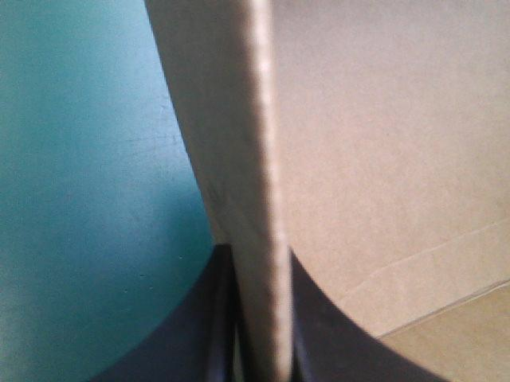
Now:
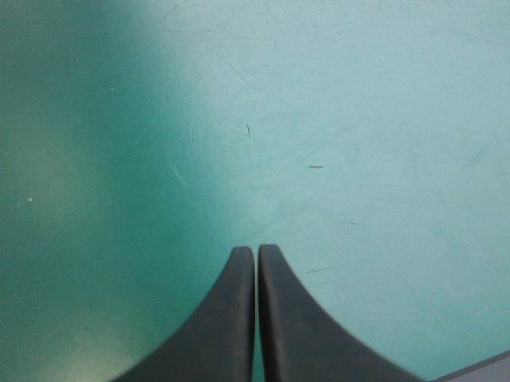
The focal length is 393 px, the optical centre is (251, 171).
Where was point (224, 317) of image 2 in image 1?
on the gripper
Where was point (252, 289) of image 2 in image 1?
on the gripper
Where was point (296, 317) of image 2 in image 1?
on the gripper
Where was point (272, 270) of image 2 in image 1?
on the gripper
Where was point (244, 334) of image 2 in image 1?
on the gripper
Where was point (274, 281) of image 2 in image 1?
on the gripper
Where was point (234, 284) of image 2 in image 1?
on the gripper
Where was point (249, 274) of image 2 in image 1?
on the gripper
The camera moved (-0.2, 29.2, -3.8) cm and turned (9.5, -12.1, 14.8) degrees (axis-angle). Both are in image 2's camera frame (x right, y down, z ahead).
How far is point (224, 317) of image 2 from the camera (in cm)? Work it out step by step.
Same point in image 1: it moves with the camera, so can't triangulate
Estimated depth ≈ 7.9 cm
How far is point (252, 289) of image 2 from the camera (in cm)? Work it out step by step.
Same point in image 1: it moves with the camera, so can't triangulate
Estimated depth ≈ 9.4 cm
